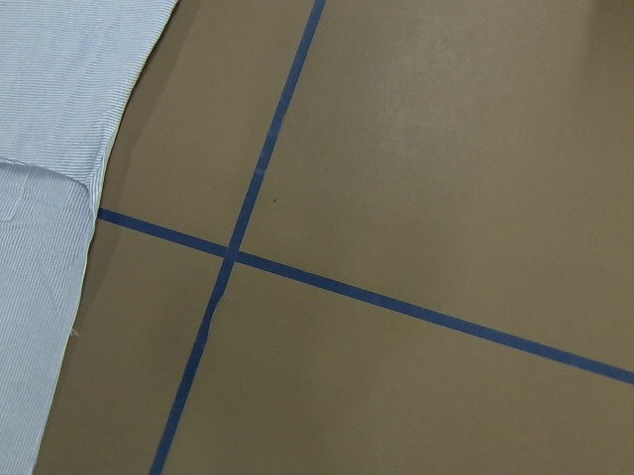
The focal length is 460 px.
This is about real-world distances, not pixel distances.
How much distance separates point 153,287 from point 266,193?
0.420ft

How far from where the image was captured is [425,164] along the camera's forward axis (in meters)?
0.41

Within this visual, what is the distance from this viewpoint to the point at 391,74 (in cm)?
42.4

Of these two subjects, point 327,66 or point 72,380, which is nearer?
point 72,380

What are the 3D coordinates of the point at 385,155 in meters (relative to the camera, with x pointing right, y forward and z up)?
(0.061, 0.413, 0.072)

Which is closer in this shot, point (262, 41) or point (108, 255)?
point (108, 255)

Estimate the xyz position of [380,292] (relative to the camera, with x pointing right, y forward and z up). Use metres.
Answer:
(0.054, 0.396, -0.049)

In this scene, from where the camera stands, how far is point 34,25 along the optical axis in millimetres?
431

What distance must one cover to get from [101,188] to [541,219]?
389 mm

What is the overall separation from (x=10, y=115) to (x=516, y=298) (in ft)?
1.58

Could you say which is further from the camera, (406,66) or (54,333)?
(406,66)

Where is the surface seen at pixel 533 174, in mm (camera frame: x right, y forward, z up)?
(193, 411, 55)

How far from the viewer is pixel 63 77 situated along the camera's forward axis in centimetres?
42.3

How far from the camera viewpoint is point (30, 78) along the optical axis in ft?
1.39

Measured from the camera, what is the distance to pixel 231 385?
385mm

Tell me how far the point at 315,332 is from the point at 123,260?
17.8 cm

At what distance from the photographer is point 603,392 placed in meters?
0.39

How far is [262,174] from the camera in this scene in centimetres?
41.1

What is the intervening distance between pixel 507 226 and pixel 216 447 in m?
0.31

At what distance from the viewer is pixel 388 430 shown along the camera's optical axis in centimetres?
38.0

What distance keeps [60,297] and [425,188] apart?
0.33m
